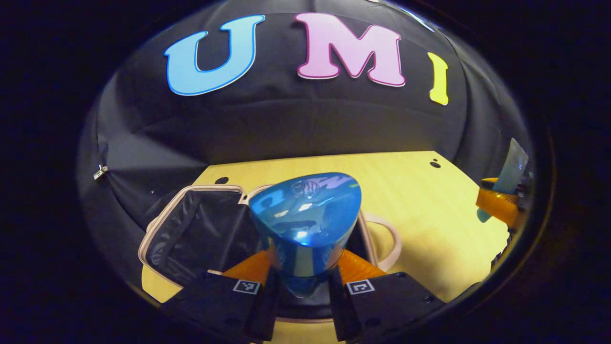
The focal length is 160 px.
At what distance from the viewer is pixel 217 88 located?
0.31m

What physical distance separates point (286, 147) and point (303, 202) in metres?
0.50

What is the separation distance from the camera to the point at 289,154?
571 mm

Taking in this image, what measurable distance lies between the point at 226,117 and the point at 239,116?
44mm

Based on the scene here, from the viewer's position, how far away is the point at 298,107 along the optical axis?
422 millimetres

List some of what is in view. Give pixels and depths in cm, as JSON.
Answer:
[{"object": "blue bottle", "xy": [305, 224], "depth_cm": 6.2}, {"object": "open suitcase", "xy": [191, 234], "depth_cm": 23.3}]

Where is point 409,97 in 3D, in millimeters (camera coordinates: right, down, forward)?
(370, -323, 404)

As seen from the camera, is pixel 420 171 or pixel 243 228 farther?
pixel 420 171

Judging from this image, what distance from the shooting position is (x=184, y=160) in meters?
0.51

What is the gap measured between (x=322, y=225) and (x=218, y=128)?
1.719 feet

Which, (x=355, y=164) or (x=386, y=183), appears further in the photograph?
(x=355, y=164)

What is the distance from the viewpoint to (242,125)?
445 mm

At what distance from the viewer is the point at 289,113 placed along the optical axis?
436 millimetres

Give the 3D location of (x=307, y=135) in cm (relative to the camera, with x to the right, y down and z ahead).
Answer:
(-0.4, -15.5, 51.4)

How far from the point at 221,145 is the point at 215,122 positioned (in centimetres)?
11.8

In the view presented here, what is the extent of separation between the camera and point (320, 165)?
0.56m

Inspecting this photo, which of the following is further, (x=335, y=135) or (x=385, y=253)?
(x=335, y=135)

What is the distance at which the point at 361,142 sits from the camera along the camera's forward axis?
55.6 cm
